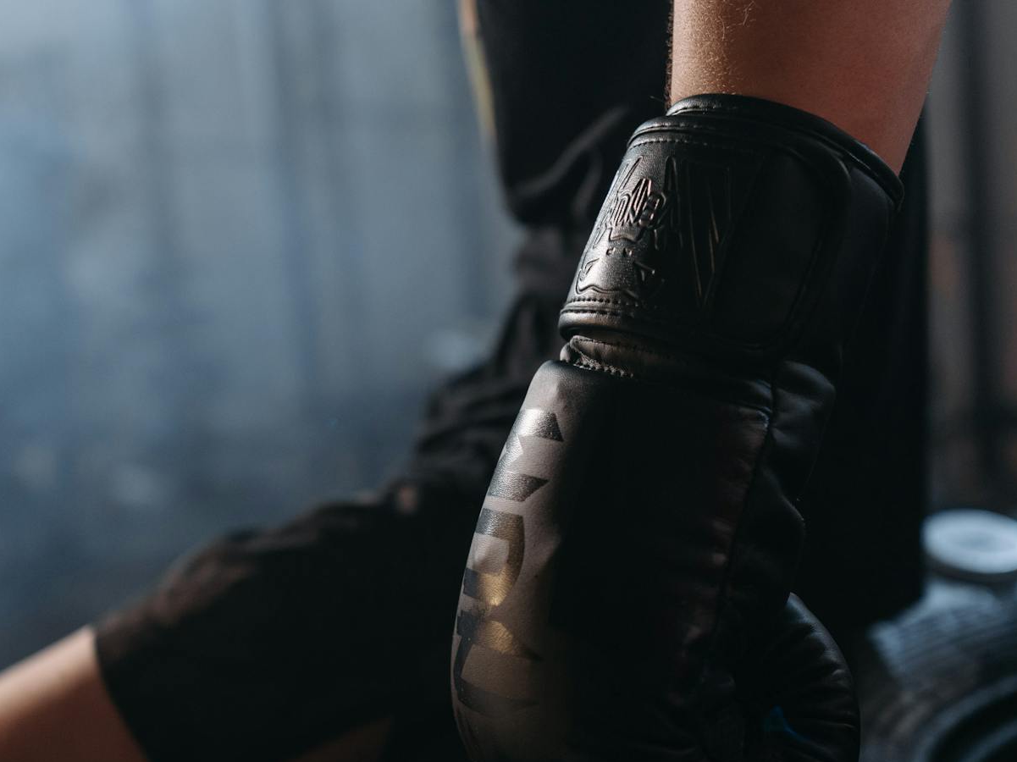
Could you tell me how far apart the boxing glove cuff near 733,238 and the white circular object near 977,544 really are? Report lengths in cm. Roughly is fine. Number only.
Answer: 59
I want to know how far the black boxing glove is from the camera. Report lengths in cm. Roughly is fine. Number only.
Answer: 59
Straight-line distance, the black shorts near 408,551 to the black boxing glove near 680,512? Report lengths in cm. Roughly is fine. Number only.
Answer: 27
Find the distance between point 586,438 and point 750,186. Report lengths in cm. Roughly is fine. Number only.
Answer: 10
